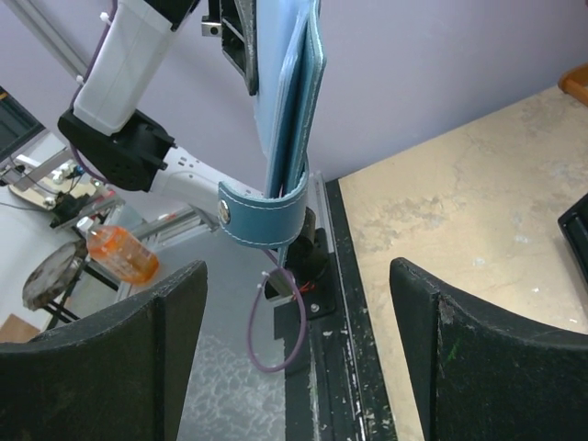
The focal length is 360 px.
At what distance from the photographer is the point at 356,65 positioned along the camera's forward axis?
0.699m

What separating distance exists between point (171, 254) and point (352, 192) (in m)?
0.500

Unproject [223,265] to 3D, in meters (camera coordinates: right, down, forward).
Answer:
(-0.171, 0.089, 0.810)

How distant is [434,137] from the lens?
0.801m

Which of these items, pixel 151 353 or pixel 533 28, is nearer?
pixel 151 353

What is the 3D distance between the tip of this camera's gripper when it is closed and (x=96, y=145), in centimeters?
40.5

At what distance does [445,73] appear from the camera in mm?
711

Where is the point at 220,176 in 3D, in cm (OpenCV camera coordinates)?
(-12.0, -7.2, 53.9)

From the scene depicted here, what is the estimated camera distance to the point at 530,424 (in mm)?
63

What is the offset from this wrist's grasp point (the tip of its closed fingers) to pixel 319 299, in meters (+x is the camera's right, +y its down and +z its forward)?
(0.034, 0.112, 0.470)

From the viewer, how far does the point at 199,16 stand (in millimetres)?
627

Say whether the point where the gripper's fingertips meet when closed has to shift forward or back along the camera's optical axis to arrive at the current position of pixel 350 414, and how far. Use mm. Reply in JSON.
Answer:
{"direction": "forward", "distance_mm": 326}

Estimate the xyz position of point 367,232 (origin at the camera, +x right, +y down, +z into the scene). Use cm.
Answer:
(12.8, 1.4, 68.4)

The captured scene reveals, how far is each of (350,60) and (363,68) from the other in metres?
0.031

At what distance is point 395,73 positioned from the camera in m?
0.710

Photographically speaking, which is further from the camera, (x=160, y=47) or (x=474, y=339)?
(x=160, y=47)

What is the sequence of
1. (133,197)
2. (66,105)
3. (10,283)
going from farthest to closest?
(10,283), (133,197), (66,105)

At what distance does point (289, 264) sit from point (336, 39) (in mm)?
424

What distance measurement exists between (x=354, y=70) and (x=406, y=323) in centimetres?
67.5

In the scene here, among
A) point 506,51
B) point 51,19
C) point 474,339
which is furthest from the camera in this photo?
point 506,51

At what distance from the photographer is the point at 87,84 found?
1.327 feet

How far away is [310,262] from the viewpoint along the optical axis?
628mm

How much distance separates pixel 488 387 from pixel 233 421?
557 millimetres

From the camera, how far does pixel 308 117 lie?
0.115m

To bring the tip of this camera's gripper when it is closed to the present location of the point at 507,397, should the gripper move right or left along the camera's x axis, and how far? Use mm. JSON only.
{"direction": "right", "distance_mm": 39}

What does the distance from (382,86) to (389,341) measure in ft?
1.624

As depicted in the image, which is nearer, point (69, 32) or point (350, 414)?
point (350, 414)
